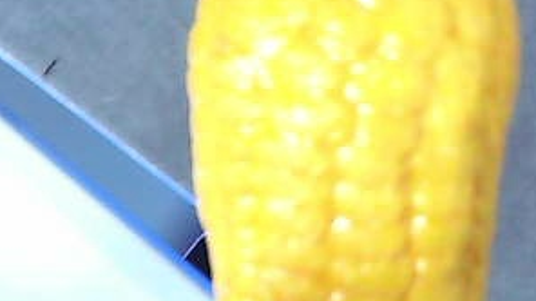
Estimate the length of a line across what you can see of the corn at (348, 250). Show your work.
Actual size ~ 3.4 cm
Endpoints: (210, 250), (489, 250)
Apparent size = 489 - 210 = 279 px
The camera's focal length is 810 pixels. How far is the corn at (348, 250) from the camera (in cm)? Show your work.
Depth = focal length * actual size / apparent size = 810 * 3.4 / 279 = 9.9 cm
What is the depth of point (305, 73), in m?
0.088
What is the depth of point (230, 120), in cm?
9.1
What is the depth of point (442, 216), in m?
0.094
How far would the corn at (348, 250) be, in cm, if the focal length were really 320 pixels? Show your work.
Depth = focal length * actual size / apparent size = 320 * 3.4 / 279 = 3.9 cm
